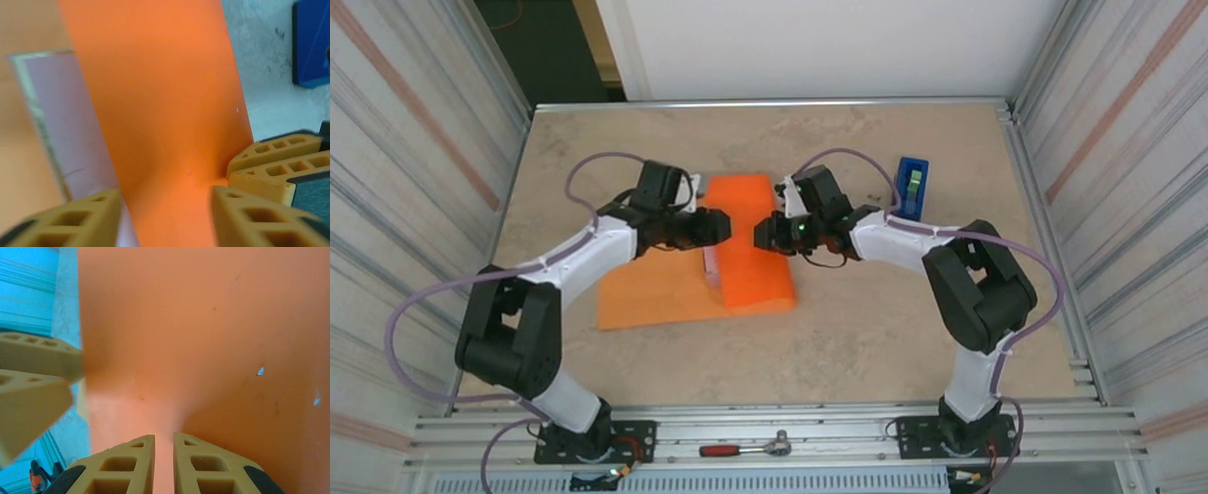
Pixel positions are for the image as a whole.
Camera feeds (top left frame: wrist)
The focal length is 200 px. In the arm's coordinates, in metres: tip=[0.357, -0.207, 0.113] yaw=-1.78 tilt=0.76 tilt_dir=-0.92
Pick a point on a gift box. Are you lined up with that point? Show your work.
Gift box: pixel (67, 128)
Going straight down, the gripper lands at: (138, 184)
Error right in the image ~ -0.039 m
Error up in the image ~ 0.032 m
Image right, in the arm's axes = (cos(yaw), sin(yaw)) = (cos(-1.78), sin(-1.78)) = (-0.208, -0.978)
Image up, in the arm's axes = (-sin(yaw), cos(yaw)) = (0.978, -0.208)
Move = error right * image right + error up * image up = -0.039 * (-0.208, -0.978) + 0.032 * (0.978, -0.208) = (0.039, 0.031) m
Target = tip + move = (0.357, -0.207) + (0.039, 0.031) = (0.396, -0.176) m
Distance to move = sqrt(0.039**2 + 0.031**2) = 0.050 m
Lined up (within 0.02 m)? 0.050 >= 0.02, so no
